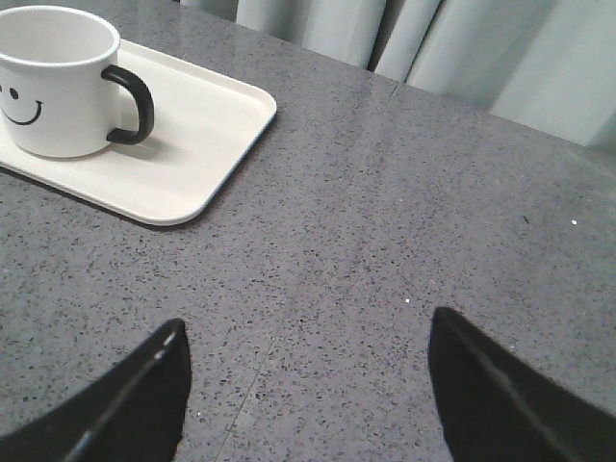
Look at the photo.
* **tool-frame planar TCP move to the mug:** 6.8 inches left and 1.9 inches up
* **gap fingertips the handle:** 12.0 inches
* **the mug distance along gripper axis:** 9.6 inches
